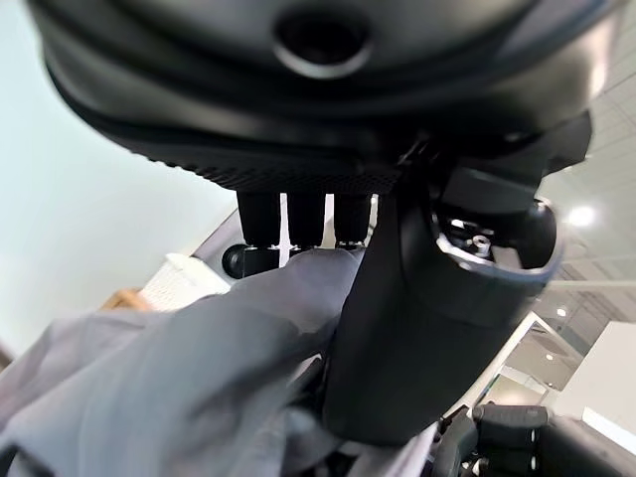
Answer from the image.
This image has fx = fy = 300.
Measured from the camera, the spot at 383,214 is 2.7 inches away.
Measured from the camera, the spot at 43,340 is 4.9 inches away.
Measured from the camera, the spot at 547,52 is 1.6 inches away.
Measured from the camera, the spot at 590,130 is 2.3 inches away.
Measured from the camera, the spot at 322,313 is 3.8 inches away.
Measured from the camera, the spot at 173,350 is 3.7 inches away.
